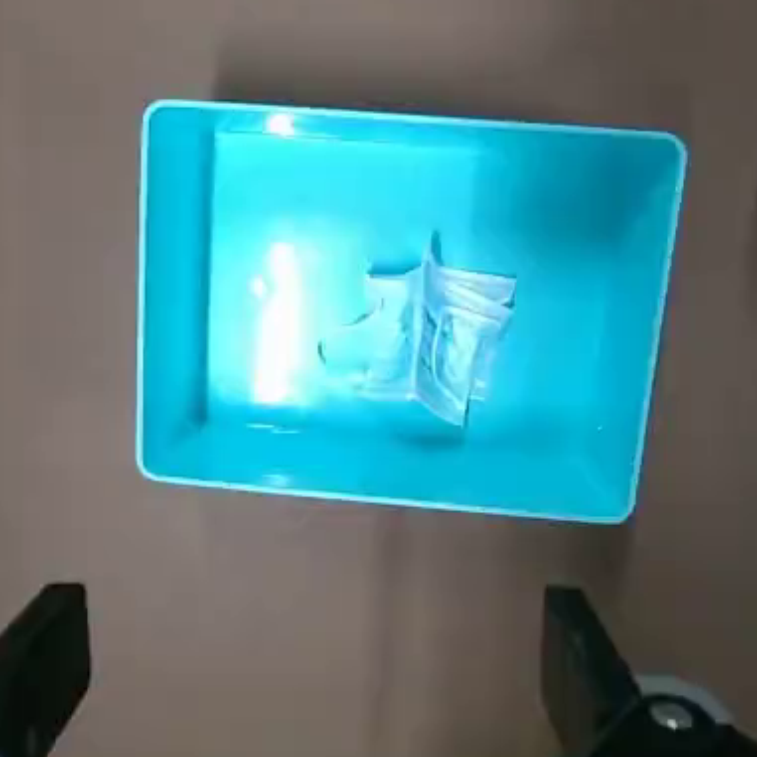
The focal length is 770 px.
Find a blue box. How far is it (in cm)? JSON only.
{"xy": [271, 203], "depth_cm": 57.0}
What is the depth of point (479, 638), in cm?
61.9
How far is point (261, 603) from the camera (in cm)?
62.8
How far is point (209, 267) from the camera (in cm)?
58.2
